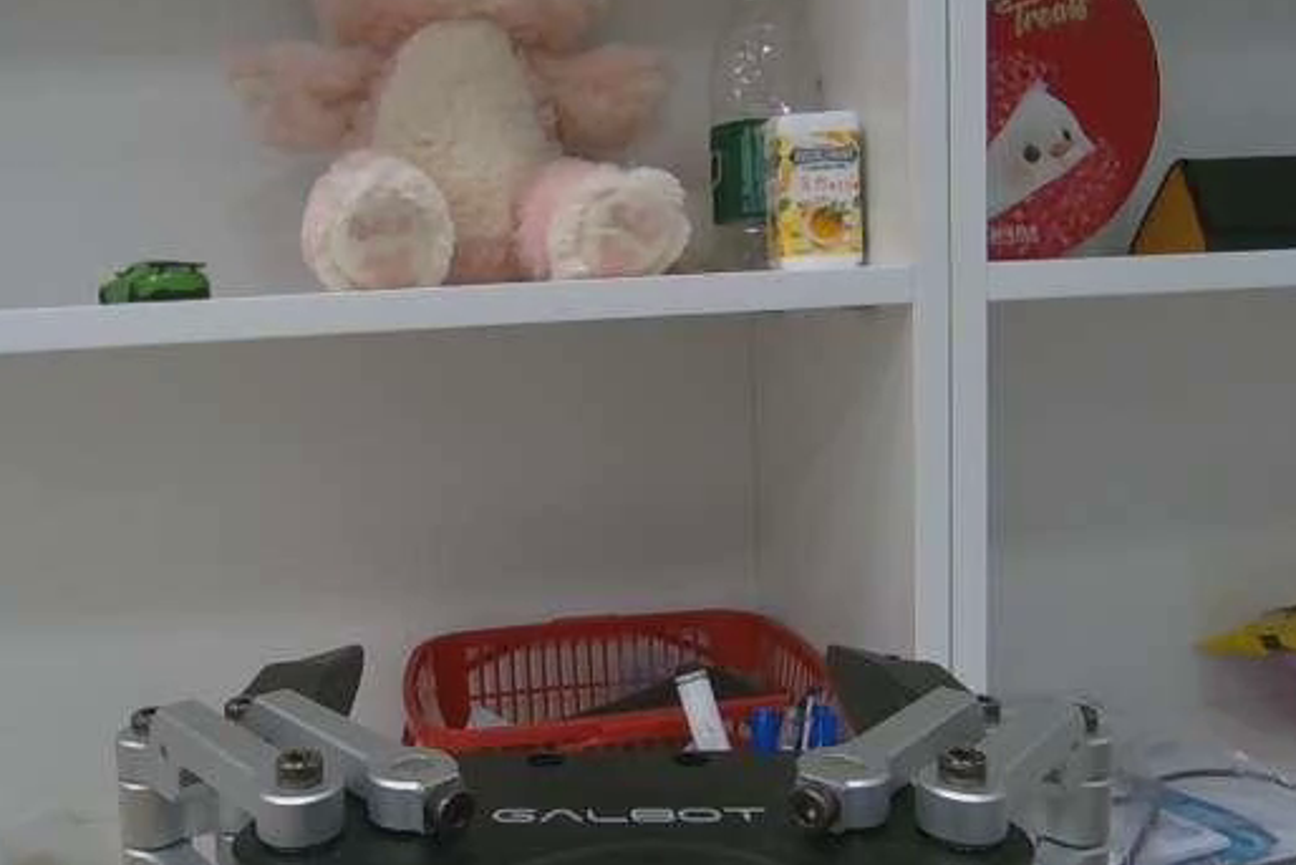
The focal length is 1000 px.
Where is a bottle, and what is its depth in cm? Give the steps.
Position in the image: (757, 71)
Edges: (711, 107), (795, 109)
Size in the image = √((795 - 711)² + (109 - 107)²) = 84 px
Real size ≈ 4.6 cm
Depth = focal length · real size / size in the image = 1000 · 4.6 / 84 = 54.8 cm
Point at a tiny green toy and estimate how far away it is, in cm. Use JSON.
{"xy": [152, 278], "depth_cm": 50.0}
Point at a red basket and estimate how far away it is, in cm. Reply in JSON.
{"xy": [538, 677], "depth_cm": 70.8}
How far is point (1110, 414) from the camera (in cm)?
75.9
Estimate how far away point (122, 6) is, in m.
0.636
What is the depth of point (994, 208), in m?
0.641
